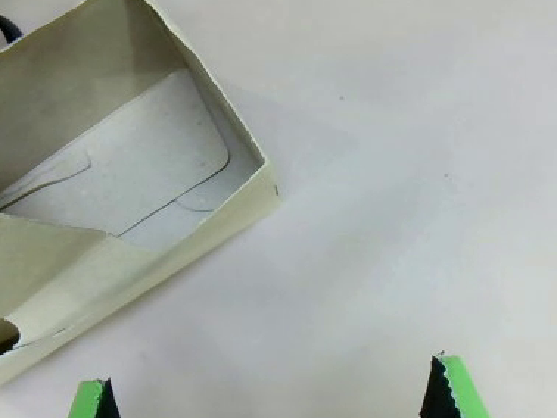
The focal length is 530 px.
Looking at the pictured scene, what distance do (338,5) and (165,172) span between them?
11.9 centimetres

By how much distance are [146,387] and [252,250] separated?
82 mm

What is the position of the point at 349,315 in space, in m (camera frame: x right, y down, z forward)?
(0.032, 0.047, 0.233)

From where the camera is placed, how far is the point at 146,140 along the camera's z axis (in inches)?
9.89

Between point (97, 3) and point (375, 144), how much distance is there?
0.444ft

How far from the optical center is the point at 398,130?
0.243m

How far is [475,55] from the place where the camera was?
0.805 ft

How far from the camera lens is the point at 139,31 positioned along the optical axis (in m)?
0.204

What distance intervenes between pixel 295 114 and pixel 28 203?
0.461ft

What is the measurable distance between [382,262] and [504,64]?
0.117m

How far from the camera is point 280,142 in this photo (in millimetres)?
247

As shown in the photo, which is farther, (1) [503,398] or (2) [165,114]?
(2) [165,114]

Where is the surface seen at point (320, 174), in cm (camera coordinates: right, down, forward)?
(1.9, -1.6, 24.3)

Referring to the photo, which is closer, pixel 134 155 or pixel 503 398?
pixel 503 398

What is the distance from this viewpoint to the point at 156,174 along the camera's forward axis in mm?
249

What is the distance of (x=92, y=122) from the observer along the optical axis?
25.0 centimetres

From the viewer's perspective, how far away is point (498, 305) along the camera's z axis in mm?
228

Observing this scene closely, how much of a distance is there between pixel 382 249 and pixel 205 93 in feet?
0.359

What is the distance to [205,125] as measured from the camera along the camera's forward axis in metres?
0.250

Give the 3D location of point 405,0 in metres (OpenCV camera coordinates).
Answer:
(0.065, -0.106, 0.252)
